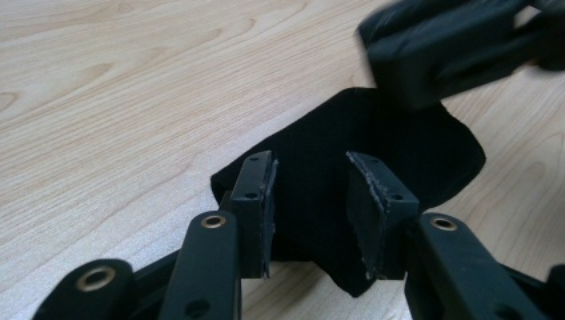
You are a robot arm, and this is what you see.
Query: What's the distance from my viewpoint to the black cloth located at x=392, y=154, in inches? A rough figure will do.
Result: Approximately 5 inches.
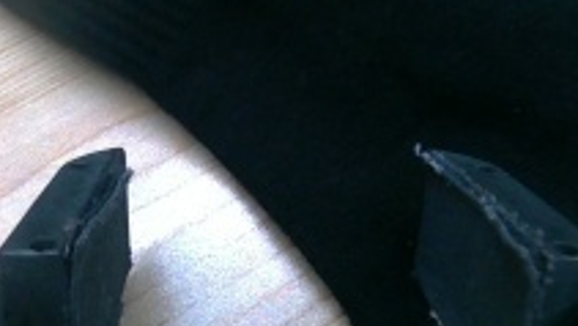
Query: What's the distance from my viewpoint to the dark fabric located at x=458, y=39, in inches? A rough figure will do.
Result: Approximately 4 inches.
